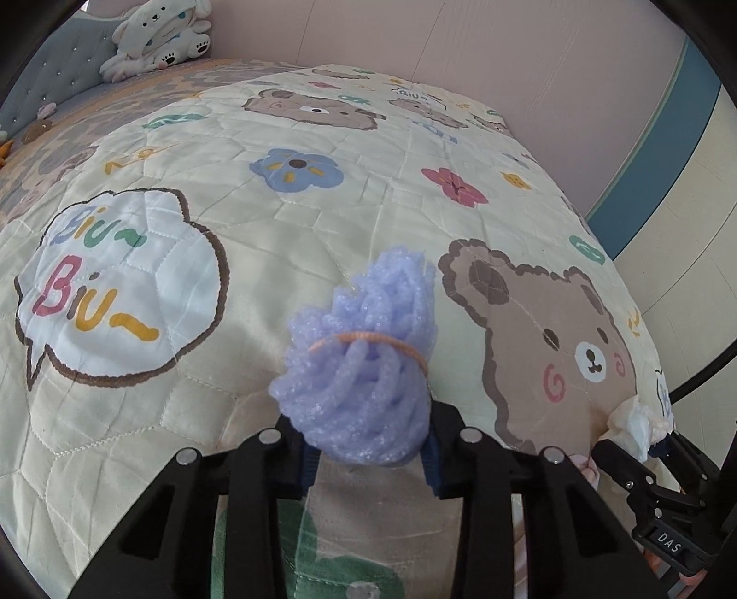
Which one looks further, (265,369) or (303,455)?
(265,369)

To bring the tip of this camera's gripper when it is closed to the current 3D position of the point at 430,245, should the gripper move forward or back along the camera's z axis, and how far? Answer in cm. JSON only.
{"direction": "forward", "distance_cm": 6.0}

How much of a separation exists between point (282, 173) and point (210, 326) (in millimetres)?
145

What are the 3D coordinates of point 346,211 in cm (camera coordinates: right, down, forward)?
(-1.6, -7.1, 18.8)

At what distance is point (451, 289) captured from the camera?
0.17 meters

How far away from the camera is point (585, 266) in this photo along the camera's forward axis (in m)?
0.28

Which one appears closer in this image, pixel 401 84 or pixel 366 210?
pixel 366 210

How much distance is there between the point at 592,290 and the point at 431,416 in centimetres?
28.3

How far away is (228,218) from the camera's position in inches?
5.98

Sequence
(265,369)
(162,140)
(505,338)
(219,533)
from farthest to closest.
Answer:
(162,140) → (505,338) → (265,369) → (219,533)

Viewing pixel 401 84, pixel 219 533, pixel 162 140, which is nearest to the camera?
pixel 219 533

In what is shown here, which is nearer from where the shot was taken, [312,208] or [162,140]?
[312,208]

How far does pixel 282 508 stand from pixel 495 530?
7.2 cm

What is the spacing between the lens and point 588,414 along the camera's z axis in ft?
0.45

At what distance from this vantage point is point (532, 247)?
9.74 inches

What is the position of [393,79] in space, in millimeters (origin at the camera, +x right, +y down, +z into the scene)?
(105, -1011, 914)

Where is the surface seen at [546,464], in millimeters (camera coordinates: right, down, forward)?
(50, 42, 60)

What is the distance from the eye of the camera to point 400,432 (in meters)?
0.08

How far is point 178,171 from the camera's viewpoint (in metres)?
0.17

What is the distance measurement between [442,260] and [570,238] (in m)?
0.28

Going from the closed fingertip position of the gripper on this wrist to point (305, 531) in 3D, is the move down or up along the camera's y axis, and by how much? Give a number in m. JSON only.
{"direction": "down", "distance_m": 0.042}

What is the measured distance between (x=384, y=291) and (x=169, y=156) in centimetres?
25.2

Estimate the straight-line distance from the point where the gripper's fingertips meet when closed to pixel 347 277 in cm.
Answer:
5.9

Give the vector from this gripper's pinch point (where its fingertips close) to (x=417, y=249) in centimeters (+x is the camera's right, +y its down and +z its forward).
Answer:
(3.2, -7.7, 5.3)

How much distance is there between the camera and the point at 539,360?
0.499 ft

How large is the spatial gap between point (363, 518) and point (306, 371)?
5.9cm

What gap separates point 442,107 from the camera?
2.518ft
